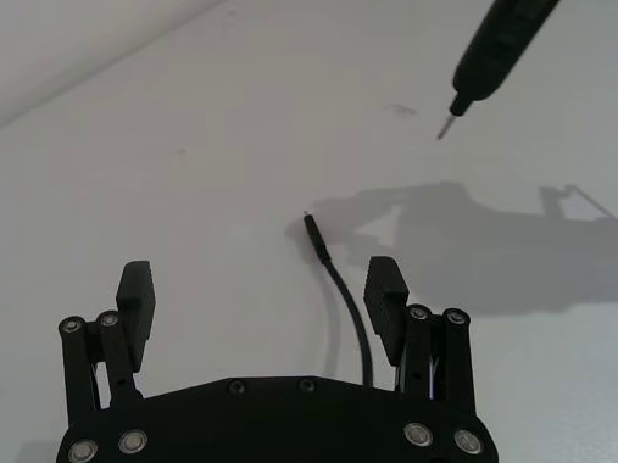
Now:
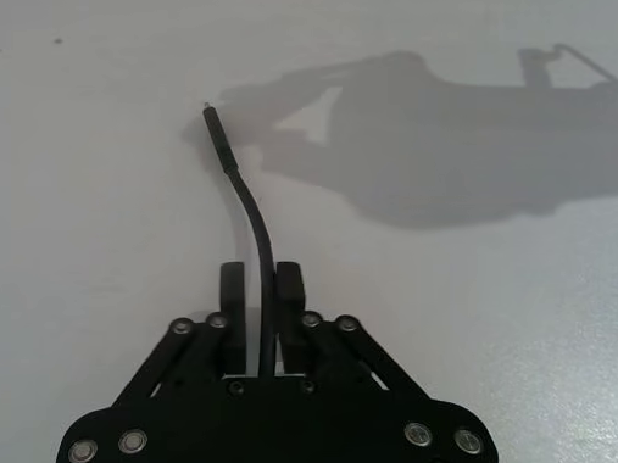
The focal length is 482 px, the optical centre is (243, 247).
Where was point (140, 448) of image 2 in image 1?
on the gripper
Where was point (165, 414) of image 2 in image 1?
on the gripper
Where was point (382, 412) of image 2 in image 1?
on the gripper
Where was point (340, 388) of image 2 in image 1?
on the gripper
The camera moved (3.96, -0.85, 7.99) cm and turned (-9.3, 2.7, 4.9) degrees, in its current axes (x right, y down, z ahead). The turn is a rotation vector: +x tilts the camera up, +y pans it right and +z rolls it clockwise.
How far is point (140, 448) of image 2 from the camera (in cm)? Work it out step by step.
In image 1: it moves with the camera, so can't triangulate
Depth ≈ 10.2 cm
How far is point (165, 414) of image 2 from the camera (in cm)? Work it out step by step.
In image 1: it moves with the camera, so can't triangulate
Depth ≈ 11.0 cm
